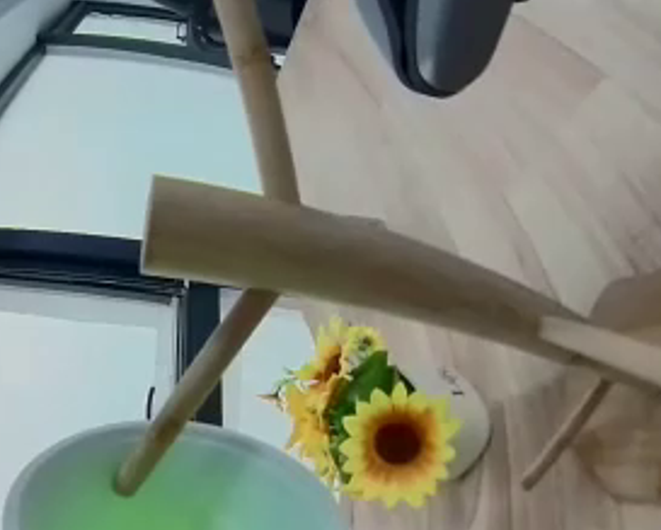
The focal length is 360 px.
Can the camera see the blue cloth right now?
Nope.

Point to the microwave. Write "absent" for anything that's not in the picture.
absent

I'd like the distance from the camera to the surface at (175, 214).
Around 6.9 cm.

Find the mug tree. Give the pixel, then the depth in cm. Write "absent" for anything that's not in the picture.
(420, 284), 9.6 cm

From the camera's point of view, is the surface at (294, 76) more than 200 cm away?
Nope.

